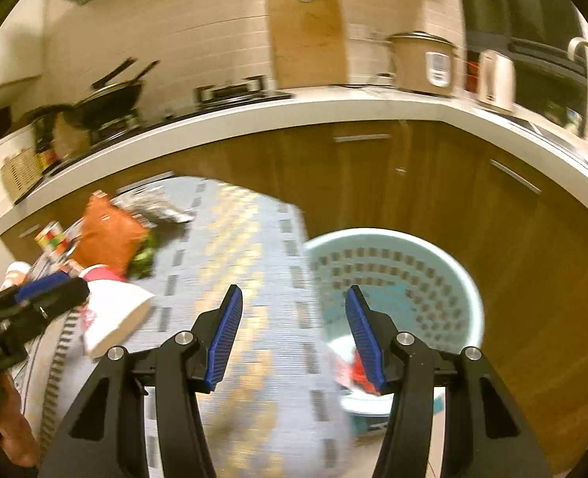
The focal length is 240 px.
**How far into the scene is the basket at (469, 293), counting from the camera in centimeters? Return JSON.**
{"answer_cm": 23.8}

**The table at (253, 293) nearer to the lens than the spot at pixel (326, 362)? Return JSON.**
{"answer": false}

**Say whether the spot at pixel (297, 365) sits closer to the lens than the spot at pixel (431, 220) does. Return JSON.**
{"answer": true}

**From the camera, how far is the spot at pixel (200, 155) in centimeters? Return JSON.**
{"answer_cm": 45.2}

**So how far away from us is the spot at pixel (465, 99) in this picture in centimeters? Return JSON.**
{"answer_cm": 68.3}

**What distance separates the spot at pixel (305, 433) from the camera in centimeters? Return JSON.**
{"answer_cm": 12.4}

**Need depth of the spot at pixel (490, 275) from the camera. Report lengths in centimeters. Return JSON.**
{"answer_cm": 46.1}

